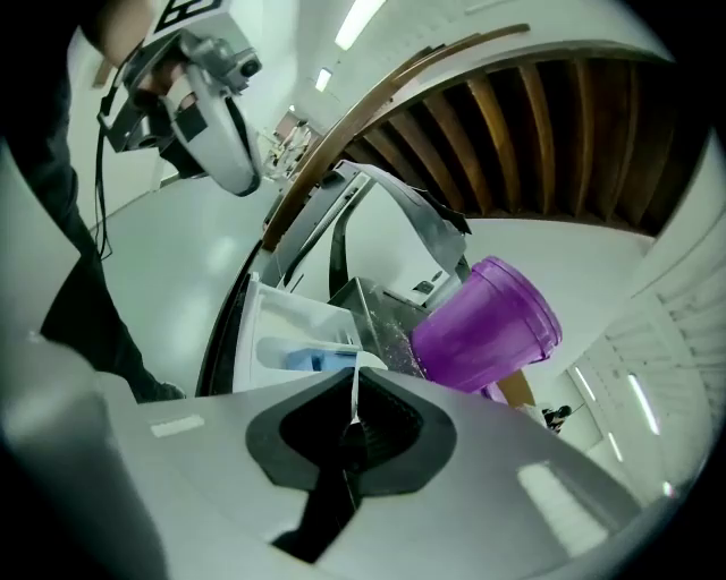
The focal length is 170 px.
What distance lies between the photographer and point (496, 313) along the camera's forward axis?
0.162 meters

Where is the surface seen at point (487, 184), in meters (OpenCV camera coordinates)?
(1.065, -0.858, 1.120)

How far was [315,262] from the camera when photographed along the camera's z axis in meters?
0.600

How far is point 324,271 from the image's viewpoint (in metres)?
0.568

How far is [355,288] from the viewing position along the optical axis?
0.262 meters

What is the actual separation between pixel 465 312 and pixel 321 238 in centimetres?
53.6

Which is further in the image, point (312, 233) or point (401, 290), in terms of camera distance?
point (312, 233)

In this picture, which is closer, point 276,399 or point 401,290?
point 276,399

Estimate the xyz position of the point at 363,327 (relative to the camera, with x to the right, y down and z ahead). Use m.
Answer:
(0.004, 0.055, 0.220)

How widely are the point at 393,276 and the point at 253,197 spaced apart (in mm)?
2640

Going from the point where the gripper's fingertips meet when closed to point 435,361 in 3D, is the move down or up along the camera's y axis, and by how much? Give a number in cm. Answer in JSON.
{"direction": "down", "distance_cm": 4.7}

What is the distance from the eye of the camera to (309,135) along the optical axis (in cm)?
295.9

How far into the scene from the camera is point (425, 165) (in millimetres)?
1145

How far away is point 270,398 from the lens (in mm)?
61

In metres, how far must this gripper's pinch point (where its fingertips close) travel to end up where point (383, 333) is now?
0.106

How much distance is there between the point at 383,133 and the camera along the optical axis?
3.479ft

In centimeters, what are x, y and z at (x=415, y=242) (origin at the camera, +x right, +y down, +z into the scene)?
(15.5, -12.1, 46.1)

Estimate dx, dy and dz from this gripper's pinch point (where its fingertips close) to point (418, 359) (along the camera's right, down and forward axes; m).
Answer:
(0.086, 0.049, 0.113)

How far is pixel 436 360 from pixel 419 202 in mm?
441

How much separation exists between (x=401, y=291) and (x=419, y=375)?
37.4cm

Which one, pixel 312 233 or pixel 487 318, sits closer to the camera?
pixel 487 318

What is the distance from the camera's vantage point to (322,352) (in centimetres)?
20.0

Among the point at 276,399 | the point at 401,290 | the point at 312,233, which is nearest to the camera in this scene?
the point at 276,399

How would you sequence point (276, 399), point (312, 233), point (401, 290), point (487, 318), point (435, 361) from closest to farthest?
point (276, 399) → point (487, 318) → point (435, 361) → point (401, 290) → point (312, 233)

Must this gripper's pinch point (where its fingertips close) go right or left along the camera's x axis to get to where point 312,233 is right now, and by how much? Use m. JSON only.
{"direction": "left", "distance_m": 0.181}

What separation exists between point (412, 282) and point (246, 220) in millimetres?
1957

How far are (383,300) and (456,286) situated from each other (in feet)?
2.968
